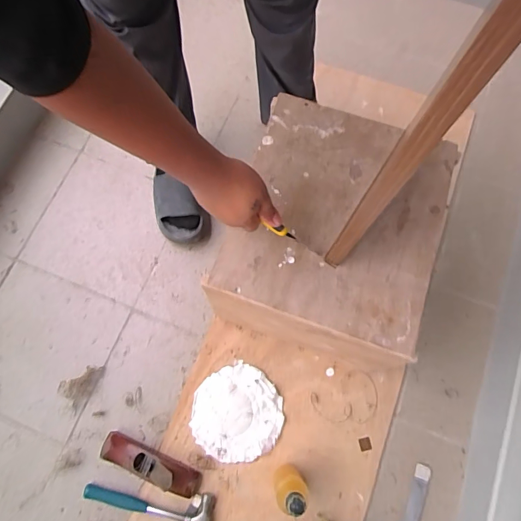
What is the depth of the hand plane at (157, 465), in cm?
76.5
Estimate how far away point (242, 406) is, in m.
0.821
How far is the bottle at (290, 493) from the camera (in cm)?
70.8
